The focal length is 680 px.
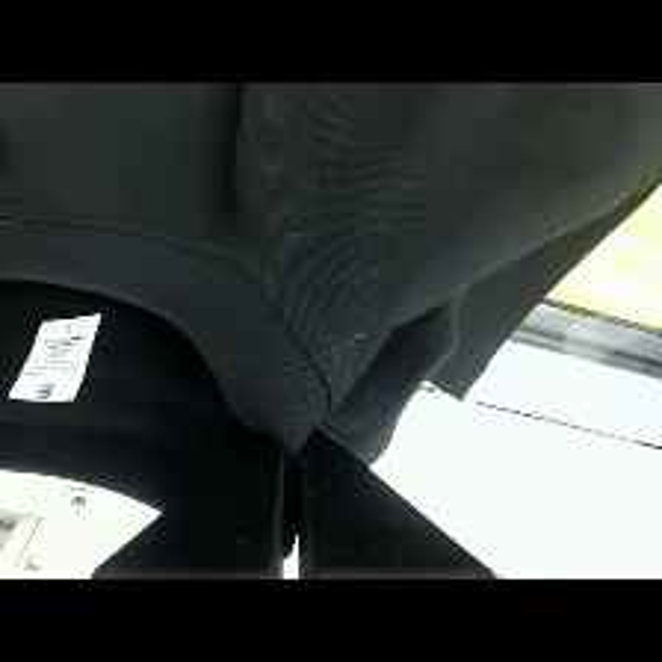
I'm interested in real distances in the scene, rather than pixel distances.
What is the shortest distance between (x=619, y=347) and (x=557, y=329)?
38 mm

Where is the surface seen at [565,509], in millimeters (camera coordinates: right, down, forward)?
(171, 88, 416)

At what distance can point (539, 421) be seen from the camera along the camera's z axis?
1.301ft

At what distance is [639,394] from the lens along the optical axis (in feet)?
1.28

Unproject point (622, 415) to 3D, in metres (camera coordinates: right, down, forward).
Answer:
(0.194, 0.028, 0.394)

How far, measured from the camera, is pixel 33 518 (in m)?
0.36

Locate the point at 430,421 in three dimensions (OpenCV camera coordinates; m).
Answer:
(0.084, 0.032, 0.400)

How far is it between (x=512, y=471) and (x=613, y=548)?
0.09 metres

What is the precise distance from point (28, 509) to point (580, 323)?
1.071ft

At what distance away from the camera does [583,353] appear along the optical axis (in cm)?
39.3

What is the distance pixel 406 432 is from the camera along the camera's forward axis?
15.96 inches

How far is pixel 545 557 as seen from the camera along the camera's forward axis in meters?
0.43

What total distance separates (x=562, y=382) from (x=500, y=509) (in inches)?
3.46

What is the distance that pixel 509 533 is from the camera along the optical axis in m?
0.42

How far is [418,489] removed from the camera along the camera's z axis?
0.41 meters

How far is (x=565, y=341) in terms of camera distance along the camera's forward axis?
39.4cm

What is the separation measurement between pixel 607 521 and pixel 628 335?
116 millimetres

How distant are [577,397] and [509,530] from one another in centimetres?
9.4
